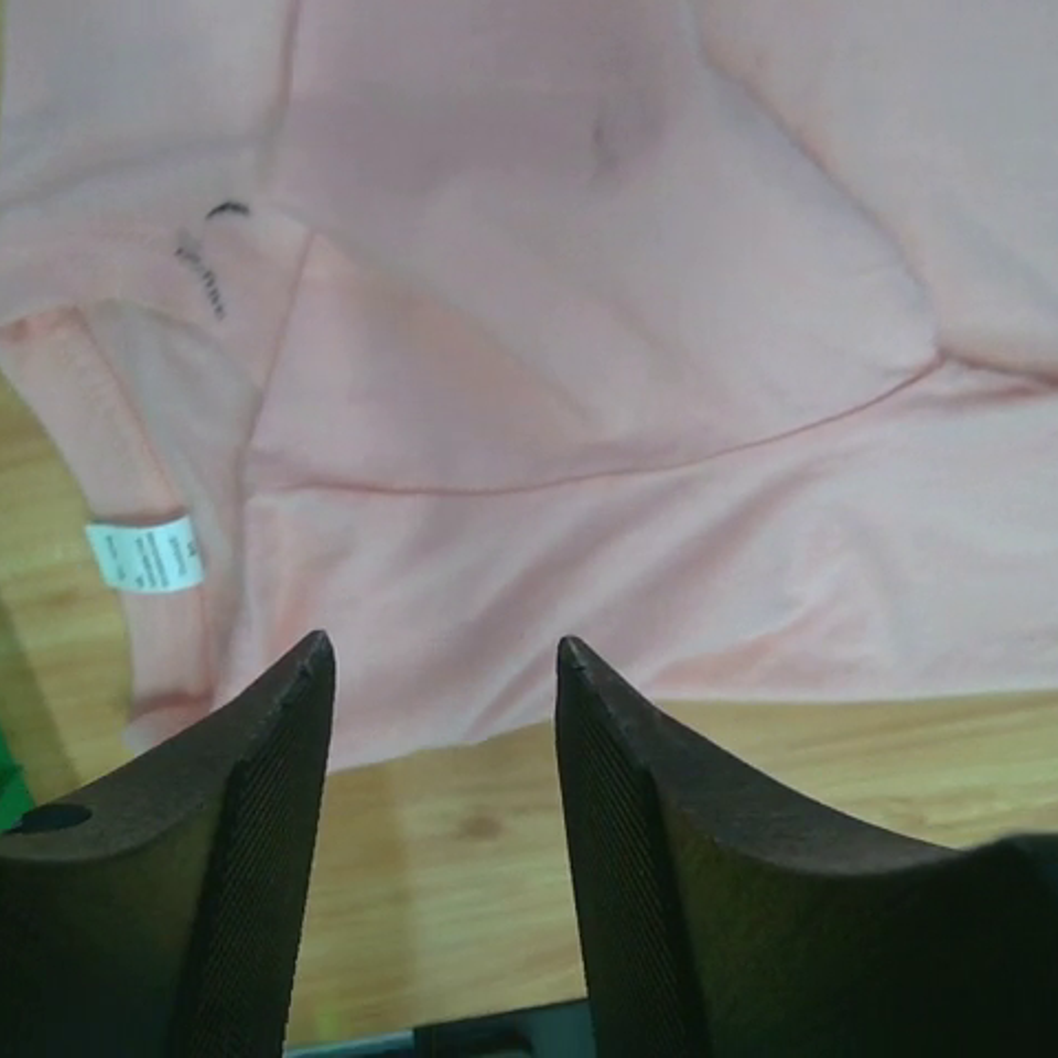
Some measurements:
> The white label is the destination. Which way should the pink cloth near (691, 336) be pushed: left or right?
Left.
> Which way in the image, up or down, should the robot move the pink cloth near (691, 336) to put it at the white label?
Down.
